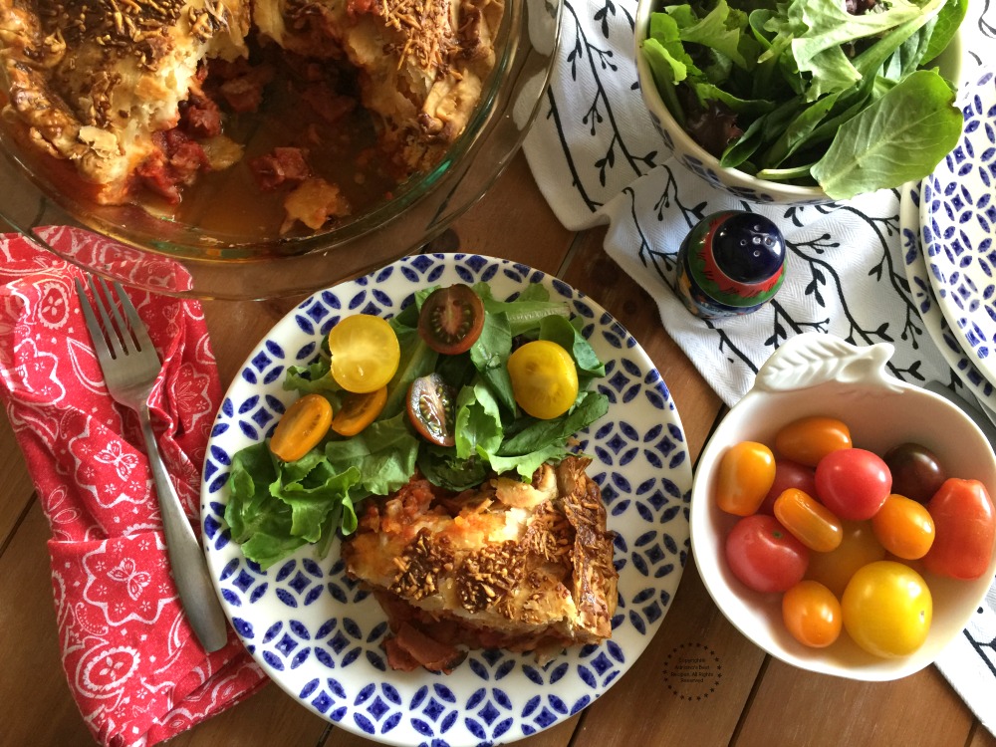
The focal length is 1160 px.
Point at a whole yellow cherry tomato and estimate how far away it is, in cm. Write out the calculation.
Position in the image: (887, 609)
Edge pixels: (874, 562), (900, 655)
Apparent size = sqrt((900 - 874)^2 + (655 - 562)^2) = 97 px
Actual size ≈ 4.0 cm
Depth = focal length * actual size / apparent size = 1160 * 4.0 / 97 = 47.8 cm
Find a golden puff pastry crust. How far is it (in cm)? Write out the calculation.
Position in the image: (490, 567)
Edge pixels: (355, 577), (612, 555)
Apparent size = sqrt((612 - 355)^2 + (577 - 555)^2) = 258 px
Actual size ≈ 10.9 cm
Depth = focal length * actual size / apparent size = 1160 * 10.9 / 258 = 49.0 cm
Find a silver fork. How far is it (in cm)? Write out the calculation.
Position in the image: (132, 391)
Edge pixels: (100, 281), (216, 648)
Apparent size = sqrt((216 - 100)^2 + (648 - 281)^2) = 385 px
Actual size ≈ 16.8 cm
Depth = focal length * actual size / apparent size = 1160 * 16.8 / 385 = 50.6 cm
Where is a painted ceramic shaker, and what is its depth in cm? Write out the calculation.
Position in the image: (730, 264)
Edge pixels: (685, 305), (774, 224)
Apparent size = sqrt((774 - 685)^2 + (305 - 224)^2) = 120 px
Actual size ≈ 5.2 cm
Depth = focal length * actual size / apparent size = 1160 * 5.2 / 120 = 50.3 cm
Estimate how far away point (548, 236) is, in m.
0.546
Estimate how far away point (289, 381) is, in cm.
50.9
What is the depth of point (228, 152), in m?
0.474
